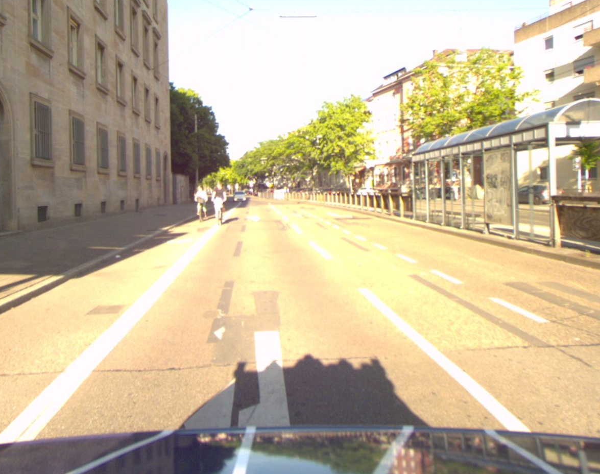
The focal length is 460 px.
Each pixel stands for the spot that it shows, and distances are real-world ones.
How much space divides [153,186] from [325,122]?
4296 cm

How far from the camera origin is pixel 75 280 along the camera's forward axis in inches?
336

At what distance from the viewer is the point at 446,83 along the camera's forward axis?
43801 millimetres

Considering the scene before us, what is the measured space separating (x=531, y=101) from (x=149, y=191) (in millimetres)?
34307

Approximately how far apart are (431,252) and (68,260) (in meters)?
8.46

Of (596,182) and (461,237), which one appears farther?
(596,182)

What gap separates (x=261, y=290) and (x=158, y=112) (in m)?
31.2

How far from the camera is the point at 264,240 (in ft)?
48.1

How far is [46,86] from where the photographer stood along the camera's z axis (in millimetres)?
15377

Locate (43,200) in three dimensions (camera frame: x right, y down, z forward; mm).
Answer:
(-9092, -1241, 15354)

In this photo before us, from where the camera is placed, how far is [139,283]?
823 centimetres

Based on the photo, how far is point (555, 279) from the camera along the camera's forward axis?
834 cm

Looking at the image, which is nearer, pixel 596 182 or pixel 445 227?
pixel 445 227

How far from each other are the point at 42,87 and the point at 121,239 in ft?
20.5

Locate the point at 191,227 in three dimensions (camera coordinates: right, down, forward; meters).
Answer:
(-4.99, -0.48, 20.48)

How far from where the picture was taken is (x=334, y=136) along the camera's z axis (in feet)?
207

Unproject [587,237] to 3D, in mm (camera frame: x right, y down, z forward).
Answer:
(5213, -46, 9272)

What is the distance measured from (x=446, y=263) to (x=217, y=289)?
477 cm

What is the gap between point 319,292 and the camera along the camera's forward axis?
7522mm

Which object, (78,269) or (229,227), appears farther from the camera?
(229,227)

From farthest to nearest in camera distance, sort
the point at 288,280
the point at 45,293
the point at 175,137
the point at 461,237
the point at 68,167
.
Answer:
the point at 175,137 → the point at 68,167 → the point at 461,237 → the point at 288,280 → the point at 45,293

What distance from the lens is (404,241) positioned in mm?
13525

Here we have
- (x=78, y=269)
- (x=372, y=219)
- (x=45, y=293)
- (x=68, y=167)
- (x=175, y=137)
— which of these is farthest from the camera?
(x=175, y=137)
